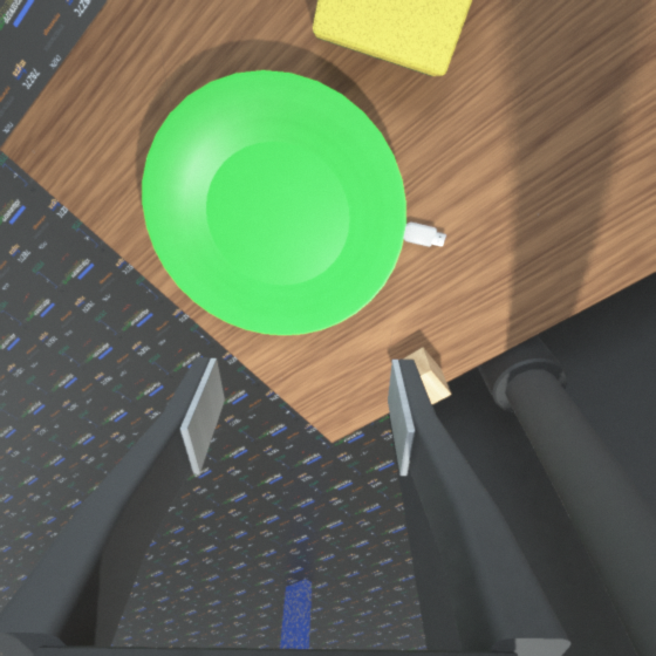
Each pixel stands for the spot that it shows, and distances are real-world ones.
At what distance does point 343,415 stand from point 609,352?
1.479ft

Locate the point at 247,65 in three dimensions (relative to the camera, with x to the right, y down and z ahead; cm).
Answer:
(-6.7, -22.0, 32.1)

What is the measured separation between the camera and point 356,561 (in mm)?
2230

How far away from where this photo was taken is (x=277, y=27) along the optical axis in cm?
30.7

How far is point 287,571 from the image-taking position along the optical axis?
229.9 cm

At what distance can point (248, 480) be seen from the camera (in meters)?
1.84

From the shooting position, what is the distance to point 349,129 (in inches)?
12.96

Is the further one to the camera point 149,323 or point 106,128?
point 149,323

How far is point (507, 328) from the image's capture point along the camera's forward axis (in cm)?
45.6

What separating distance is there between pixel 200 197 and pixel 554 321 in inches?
16.30

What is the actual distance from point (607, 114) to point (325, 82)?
0.815 feet

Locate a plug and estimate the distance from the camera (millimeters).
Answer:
(423, 234), 386 millimeters

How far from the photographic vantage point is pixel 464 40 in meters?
0.31

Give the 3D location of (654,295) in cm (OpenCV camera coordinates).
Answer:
(54.4, -5.4, 64.0)

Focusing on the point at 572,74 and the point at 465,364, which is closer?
the point at 572,74

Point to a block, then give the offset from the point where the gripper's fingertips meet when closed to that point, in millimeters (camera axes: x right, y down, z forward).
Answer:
(430, 375), offset (126, 33, 284)

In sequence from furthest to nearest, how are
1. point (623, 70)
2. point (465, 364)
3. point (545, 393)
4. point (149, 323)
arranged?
point (149, 323) > point (465, 364) > point (545, 393) > point (623, 70)

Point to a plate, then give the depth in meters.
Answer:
(274,203), 0.377 meters

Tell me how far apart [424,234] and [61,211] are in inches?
48.07

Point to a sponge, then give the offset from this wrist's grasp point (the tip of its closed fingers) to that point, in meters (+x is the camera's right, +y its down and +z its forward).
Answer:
[395,29], offset (0.058, -0.236, 0.125)

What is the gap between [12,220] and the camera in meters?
1.18
